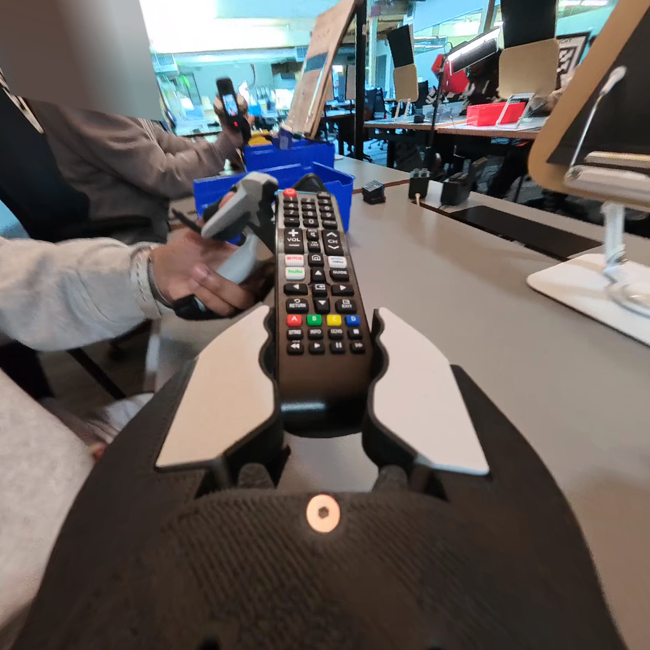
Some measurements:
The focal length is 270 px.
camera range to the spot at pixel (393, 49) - 218 cm
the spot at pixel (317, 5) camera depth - 473 cm
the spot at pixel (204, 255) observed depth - 26 cm
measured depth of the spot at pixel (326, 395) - 11 cm
